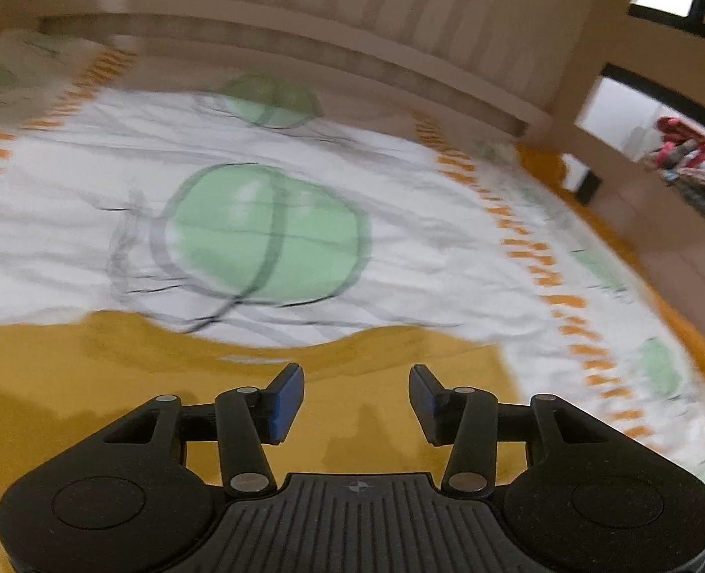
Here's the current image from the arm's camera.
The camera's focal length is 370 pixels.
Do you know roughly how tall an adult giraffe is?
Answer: An adult giraffe is usually about 4.5 to 5.5 metres tall.
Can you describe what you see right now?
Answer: Your black gripper is over a bed with a mustard-yellow section of fabric in front and white bedding with green circles and orange dashes behind it.
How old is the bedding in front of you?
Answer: Can't tell from a photo.
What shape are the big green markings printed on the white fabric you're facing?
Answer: Circles
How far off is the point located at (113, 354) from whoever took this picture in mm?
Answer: 220 mm
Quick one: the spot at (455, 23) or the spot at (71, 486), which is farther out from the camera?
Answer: The spot at (455, 23)
